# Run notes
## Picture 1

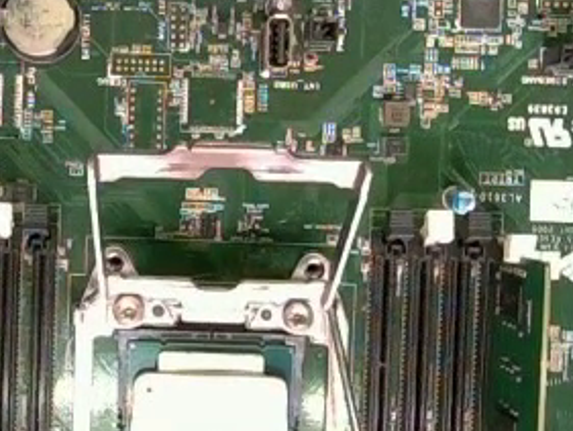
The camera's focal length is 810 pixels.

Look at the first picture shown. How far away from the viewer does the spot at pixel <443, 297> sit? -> 0.232 m
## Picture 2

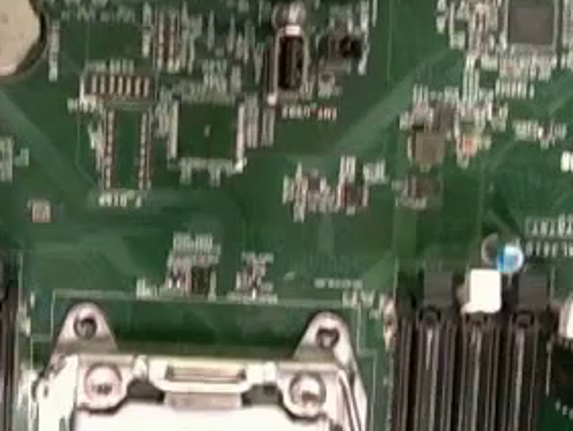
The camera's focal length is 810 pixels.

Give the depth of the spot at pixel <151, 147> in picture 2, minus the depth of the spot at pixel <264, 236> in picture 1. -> -0.045 m
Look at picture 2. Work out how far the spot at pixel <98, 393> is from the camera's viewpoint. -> 0.179 m
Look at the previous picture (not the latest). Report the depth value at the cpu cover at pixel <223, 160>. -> 0.223 m
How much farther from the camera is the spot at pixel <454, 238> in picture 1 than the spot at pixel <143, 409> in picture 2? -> 0.046 m
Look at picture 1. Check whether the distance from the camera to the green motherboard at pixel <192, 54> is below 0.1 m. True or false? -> false
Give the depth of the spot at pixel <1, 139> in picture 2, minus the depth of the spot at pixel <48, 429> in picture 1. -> -0.044 m
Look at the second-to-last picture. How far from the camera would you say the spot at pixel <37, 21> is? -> 0.211 m
